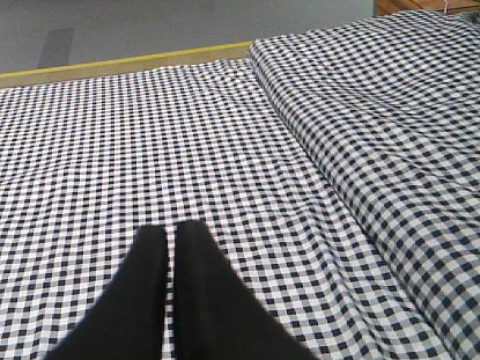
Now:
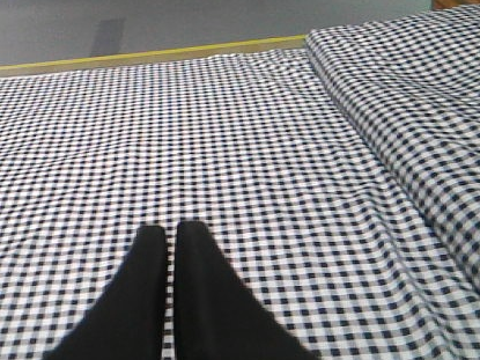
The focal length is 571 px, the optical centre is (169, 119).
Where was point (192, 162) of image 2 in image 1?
[134, 183]
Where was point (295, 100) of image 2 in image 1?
[240, 112]
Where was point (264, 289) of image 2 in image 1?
hidden
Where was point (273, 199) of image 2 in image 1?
[216, 220]
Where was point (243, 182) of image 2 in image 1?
[186, 203]
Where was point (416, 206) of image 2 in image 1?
[358, 222]
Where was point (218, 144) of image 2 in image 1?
[161, 162]
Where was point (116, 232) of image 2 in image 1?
[52, 263]
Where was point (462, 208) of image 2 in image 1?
[402, 225]
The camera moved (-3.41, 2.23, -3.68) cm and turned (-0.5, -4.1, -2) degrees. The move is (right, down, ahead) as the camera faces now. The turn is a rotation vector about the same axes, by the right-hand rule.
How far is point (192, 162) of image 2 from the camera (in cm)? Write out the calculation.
Same point in image 1: (134, 183)
Lens distortion: small
Corrected for the turn = (134, 183) rotated by (0.5, 4.1, 2) degrees = (173, 177)
Parallax in x = 173 − 192 = -19 px
Pixels from centre = 173 − 169 = 4 px
Depth = (focal length × move right − pixels from centre × move ahead) ÷ parallax = (571 × (-3.41) − 4 × (-3.68)) ÷ (-19) = (-1947.11 − (-14.72)) ÷ (-19) = -1932.39 ÷ (-19) = 101.7 cm
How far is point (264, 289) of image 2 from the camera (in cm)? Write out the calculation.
Same point in image 1: hidden, so can't triangulate
Depth by eye ≈ 71.0 cm
